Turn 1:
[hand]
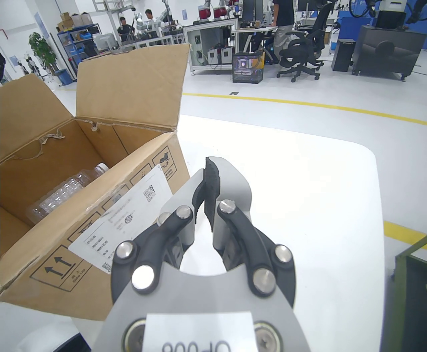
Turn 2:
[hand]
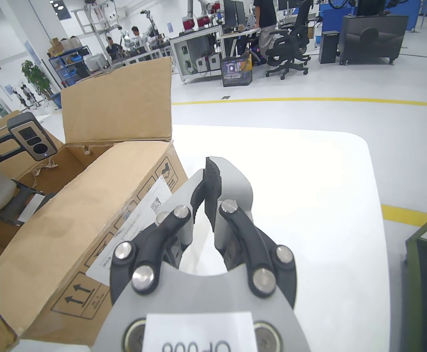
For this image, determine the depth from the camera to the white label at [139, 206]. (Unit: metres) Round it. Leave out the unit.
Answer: 0.2
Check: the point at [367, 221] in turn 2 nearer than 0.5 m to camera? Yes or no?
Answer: Yes.
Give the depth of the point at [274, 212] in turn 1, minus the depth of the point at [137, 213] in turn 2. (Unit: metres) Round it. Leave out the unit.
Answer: 0.1
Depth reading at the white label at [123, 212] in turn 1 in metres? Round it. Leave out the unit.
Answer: 0.2
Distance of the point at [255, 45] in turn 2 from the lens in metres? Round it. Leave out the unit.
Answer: 2.8
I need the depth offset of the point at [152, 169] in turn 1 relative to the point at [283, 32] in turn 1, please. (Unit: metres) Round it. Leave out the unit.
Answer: -2.2
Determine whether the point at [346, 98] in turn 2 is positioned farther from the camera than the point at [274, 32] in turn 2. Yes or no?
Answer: No.
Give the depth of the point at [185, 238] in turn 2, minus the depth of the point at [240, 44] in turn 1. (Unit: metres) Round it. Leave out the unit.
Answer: -2.6
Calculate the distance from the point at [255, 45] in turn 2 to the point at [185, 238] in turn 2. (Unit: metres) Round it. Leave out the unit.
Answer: 3.7
